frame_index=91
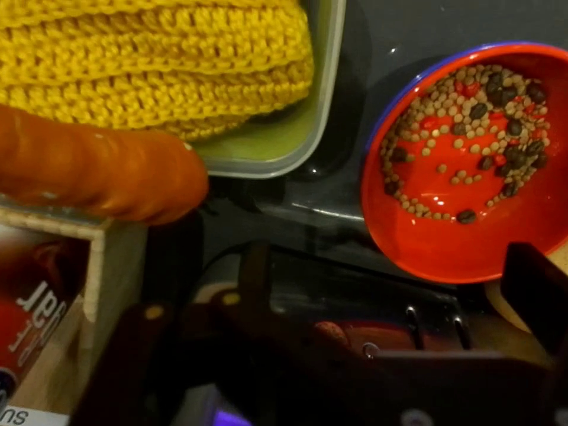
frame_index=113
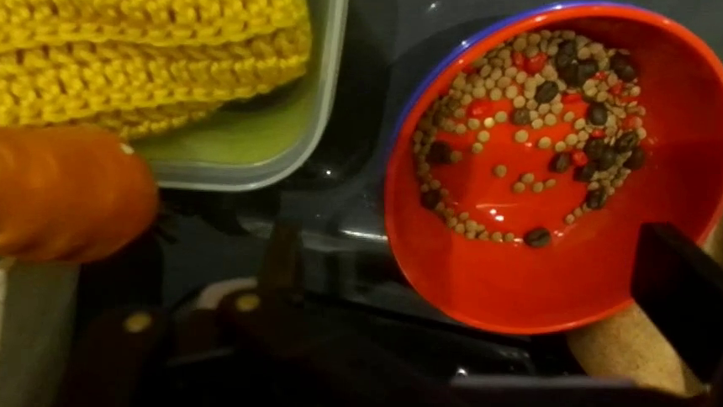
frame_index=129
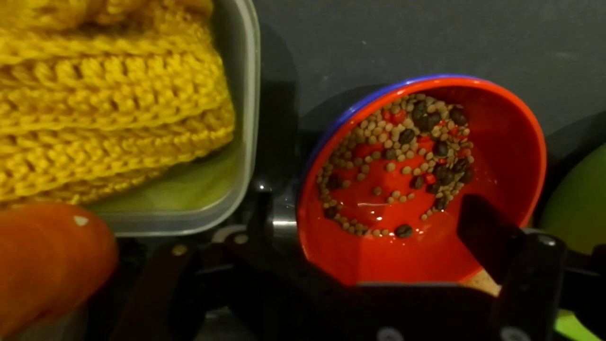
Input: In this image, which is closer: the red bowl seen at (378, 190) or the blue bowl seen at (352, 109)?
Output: blue bowl
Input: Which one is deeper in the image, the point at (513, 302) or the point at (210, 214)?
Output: point at (210, 214)
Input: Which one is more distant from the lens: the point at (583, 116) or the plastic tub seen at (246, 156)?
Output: point at (583, 116)
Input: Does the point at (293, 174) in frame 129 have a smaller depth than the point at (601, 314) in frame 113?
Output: Yep
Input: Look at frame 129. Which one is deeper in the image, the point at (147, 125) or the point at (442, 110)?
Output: point at (442, 110)
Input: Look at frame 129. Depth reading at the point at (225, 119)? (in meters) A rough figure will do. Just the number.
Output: 0.14
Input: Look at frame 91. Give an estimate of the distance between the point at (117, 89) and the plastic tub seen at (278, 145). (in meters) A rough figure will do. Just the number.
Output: 0.08
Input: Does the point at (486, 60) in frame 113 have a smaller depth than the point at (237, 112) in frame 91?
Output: Nope
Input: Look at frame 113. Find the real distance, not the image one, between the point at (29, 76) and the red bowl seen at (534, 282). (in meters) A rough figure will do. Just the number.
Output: 0.22
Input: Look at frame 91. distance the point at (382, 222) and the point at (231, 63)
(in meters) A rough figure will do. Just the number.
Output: 0.13
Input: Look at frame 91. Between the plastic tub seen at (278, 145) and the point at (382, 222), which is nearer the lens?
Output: plastic tub seen at (278, 145)
